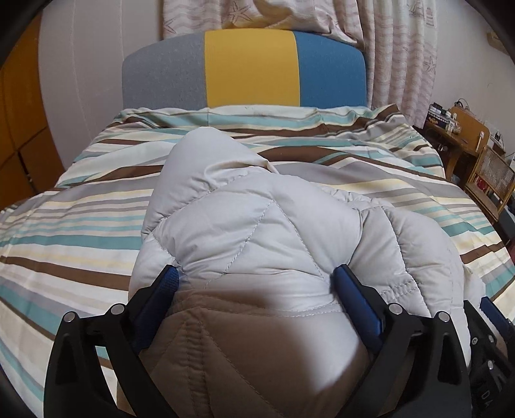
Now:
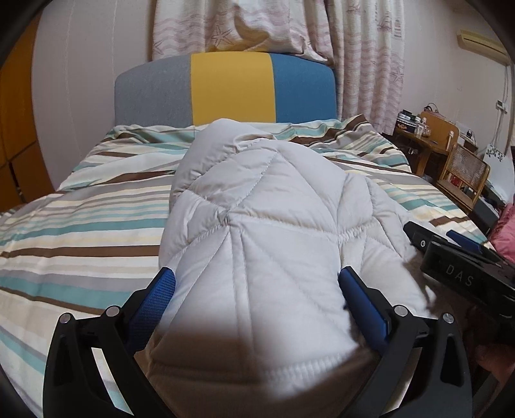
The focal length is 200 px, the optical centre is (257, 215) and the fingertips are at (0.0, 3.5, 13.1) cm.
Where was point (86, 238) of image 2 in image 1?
[70, 255]
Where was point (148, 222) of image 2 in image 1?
[131, 242]
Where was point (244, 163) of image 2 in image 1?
[217, 219]
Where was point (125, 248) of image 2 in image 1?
[107, 276]
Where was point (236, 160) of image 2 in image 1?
[205, 210]
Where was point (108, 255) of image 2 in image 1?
[90, 283]
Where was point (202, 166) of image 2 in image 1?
[164, 206]
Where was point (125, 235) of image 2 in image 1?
[107, 257]
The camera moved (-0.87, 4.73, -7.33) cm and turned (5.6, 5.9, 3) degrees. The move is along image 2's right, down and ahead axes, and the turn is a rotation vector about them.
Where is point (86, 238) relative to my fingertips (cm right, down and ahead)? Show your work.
Same point in image 1: (70, 255)
Lens distortion: too large to triangulate
Depth by eye: about 21.0 cm
Right of the camera: about -24.9 cm
Down from the camera: about 3.3 cm
From the fingertips = (right, down, depth) - fingertips = (-24.9, 3.3, 21.0) - (0.0, 3.5, 13.1) = (-24.9, -0.2, 7.9) cm
Would closing now pinch that exact spot? no
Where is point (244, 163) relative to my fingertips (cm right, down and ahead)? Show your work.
Same point in image 1: (217, 219)
Lens distortion: small
Corrected for the turn = (217, 219) rotated by (-5.6, -5.9, -3) degrees = (195, 242)
Shift in y = 242 - 163 = 79 px
Pixels from centre = 242 - 215 = 27 px
Depth = (focal length * move down - pixels from centre * move ahead) / shift = (200 * 4.73 - 27 * (-7.33)) / 79 = (946 - (-197.91)) / 79 = 1143.91 / 79 = 14.5 cm
Right of the camera = (x - centre x) * depth / focal length = (244 - 257) * 14.5 / 200 = -0.9 cm
Down from the camera = (y - centre y) * depth / focal length = (163 - 215) * 14.5 / 200 = -3.8 cm
From the fingertips = (right, down, depth) - fingertips = (-0.9, -3.8, 14.5) - (0.0, 3.5, 13.1) = (-0.9, -7.3, 1.4) cm
Would closing now pinch that exact spot? no
